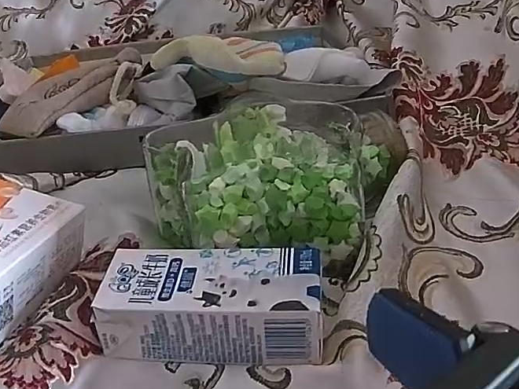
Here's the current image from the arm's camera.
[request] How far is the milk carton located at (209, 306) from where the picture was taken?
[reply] approx. 0.269 meters
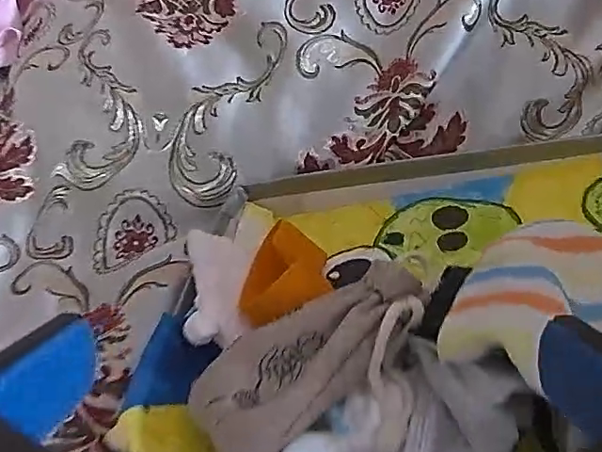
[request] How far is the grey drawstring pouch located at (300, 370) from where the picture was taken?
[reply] approx. 0.326 meters
